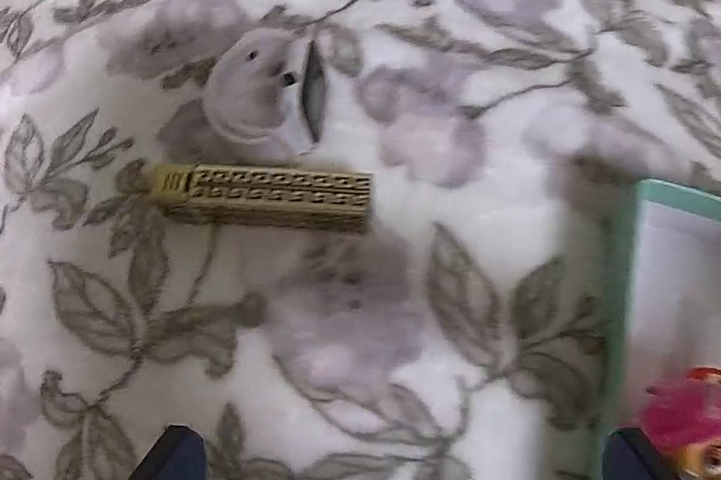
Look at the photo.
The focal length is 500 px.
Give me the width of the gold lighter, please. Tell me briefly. Approximately 0.021 m.
